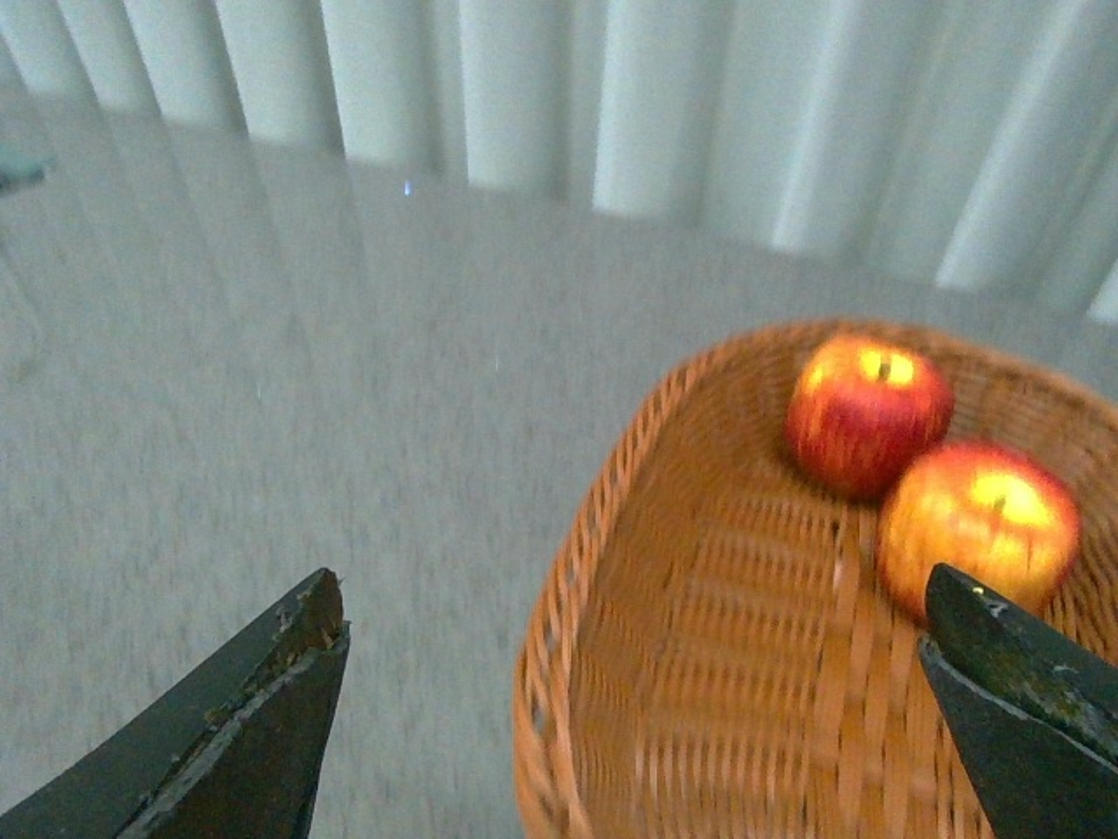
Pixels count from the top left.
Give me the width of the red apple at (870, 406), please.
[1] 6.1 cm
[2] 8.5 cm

1

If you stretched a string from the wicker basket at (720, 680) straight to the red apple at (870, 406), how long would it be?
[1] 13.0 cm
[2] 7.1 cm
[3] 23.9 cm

1

